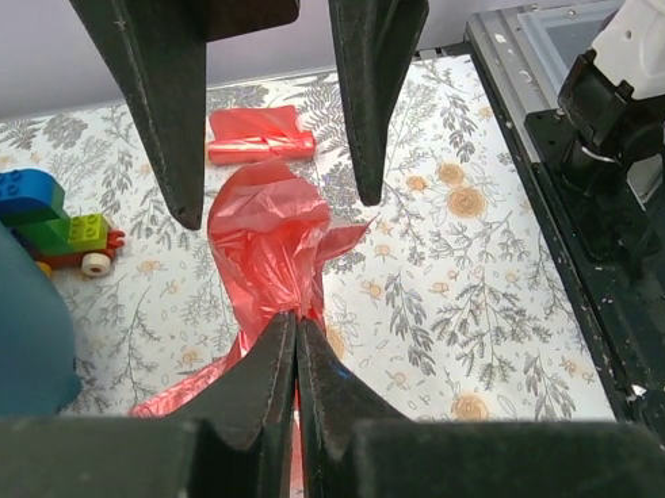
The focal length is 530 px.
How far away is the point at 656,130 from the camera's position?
1.543ft

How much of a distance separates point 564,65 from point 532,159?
6.57 inches

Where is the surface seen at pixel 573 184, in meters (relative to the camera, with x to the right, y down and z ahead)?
(0.246, -0.065, 0.558)

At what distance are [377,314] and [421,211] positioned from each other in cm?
12.9

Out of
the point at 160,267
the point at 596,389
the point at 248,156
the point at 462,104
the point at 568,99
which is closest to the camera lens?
the point at 596,389

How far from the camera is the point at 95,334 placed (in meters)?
0.505

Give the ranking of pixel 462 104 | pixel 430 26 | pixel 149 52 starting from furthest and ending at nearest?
pixel 430 26 → pixel 462 104 → pixel 149 52

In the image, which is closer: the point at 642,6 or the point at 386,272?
the point at 642,6

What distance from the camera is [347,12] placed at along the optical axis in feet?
0.434

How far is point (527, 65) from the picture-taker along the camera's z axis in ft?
2.228

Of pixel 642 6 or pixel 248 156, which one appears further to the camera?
pixel 248 156

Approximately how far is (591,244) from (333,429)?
520 millimetres

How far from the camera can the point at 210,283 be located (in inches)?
20.89

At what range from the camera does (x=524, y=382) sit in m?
0.463

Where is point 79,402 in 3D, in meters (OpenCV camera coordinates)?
(-0.232, 0.141, 0.468)

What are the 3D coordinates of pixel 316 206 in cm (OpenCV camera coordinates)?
(-0.5, -1.3, 15.9)

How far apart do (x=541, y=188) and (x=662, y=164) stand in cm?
11.5

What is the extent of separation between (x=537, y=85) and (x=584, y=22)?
5.59 inches

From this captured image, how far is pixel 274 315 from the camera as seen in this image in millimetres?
145

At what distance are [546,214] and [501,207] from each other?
4.5 centimetres

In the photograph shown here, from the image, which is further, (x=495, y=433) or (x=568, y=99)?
(x=568, y=99)

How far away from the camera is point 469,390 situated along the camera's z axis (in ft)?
1.512

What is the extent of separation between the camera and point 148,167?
0.620m
